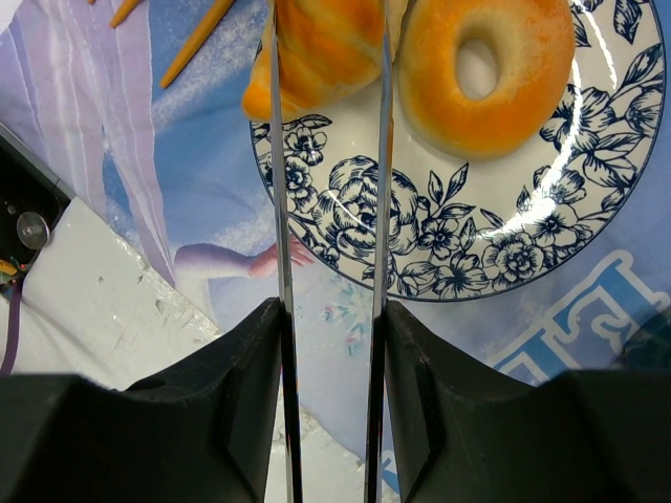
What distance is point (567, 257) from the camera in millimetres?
221

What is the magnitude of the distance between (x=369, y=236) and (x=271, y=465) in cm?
19.7

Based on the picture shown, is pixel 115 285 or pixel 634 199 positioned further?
pixel 115 285

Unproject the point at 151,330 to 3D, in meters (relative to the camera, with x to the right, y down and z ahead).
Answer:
(-0.139, 0.062, 0.317)

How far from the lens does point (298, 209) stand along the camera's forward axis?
0.835ft

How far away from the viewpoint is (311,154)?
255mm

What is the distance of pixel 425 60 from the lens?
201 mm

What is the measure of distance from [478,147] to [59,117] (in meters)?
0.288

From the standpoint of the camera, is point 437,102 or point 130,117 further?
point 130,117

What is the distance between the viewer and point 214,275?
0.293m

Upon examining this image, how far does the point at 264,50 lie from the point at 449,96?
9.2cm

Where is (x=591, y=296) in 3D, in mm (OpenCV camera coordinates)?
(153, 27, 241)

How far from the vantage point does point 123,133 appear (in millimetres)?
288

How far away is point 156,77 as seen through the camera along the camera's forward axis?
0.903 feet

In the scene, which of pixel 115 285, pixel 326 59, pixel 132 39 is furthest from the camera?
pixel 115 285

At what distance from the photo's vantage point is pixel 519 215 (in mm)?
236

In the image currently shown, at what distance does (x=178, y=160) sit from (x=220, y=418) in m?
0.249

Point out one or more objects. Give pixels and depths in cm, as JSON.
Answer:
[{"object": "striped orange bread roll", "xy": [315, 47], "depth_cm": 18.1}, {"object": "blue-patterned plate", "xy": [440, 231], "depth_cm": 24.8}, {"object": "sugared donut", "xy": [484, 74], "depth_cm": 22.7}]
